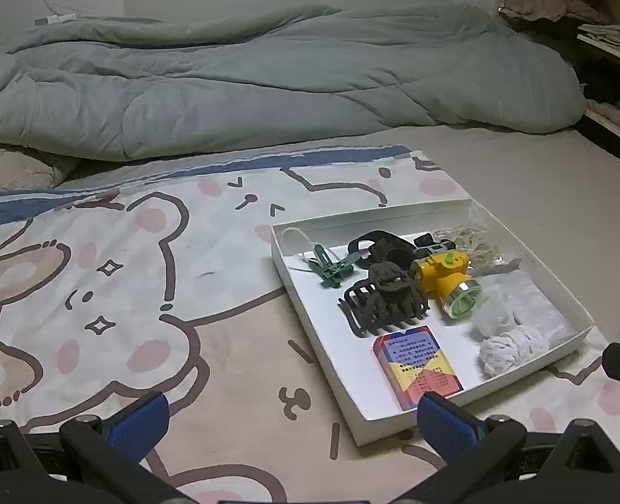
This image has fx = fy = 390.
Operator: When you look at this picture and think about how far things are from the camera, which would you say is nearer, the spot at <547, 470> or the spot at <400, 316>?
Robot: the spot at <547, 470>
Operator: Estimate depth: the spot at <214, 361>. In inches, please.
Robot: approx. 13.6in
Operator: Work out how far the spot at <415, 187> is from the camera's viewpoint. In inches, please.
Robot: approx. 25.5in
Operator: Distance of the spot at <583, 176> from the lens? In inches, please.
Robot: approx. 35.5in
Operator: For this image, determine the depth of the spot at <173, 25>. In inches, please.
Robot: approx. 32.4in
